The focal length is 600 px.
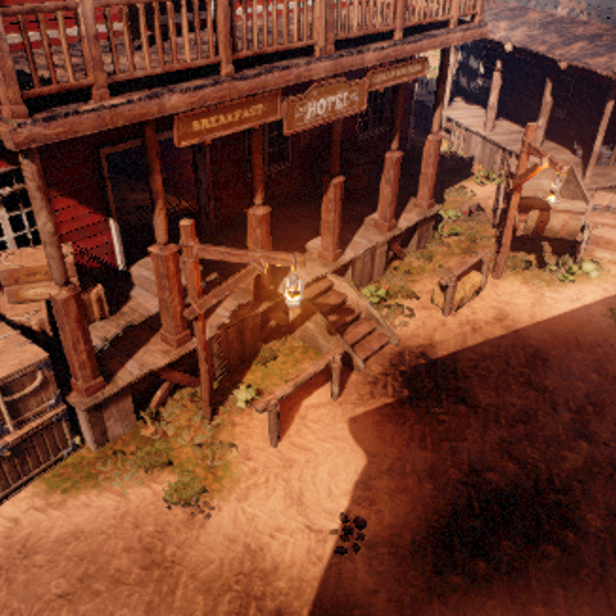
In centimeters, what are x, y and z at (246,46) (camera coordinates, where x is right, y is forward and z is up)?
(-79, 844, 335)

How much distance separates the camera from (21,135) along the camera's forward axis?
6344 millimetres

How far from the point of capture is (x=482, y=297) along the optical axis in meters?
13.3

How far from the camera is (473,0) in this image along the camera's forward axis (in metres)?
12.5

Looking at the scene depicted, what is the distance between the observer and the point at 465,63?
23.9 metres

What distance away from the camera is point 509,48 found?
58.8ft

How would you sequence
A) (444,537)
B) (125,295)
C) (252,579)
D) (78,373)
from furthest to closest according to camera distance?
(125,295) > (78,373) > (444,537) > (252,579)

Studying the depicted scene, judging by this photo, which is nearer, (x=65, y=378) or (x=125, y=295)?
(x=65, y=378)

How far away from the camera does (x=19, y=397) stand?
8.08 m

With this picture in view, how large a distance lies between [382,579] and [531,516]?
242cm

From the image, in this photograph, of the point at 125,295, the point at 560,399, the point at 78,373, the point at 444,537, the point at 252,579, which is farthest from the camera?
the point at 125,295

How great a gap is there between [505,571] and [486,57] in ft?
65.8

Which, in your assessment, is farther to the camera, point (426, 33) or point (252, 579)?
point (426, 33)

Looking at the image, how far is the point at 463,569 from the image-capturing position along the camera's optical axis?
737 cm

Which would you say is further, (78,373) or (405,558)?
(78,373)

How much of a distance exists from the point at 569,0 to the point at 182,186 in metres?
12.6

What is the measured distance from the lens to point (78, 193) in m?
10.7

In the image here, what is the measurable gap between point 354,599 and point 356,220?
9.11 meters

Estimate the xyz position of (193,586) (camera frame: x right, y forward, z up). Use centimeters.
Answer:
(-141, 711, -346)

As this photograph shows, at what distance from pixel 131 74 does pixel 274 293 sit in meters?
4.87

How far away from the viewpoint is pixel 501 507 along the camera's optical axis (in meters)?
8.27

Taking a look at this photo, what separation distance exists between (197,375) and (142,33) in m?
5.39

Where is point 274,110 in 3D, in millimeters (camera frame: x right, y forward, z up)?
(-462, 9074, 2743)
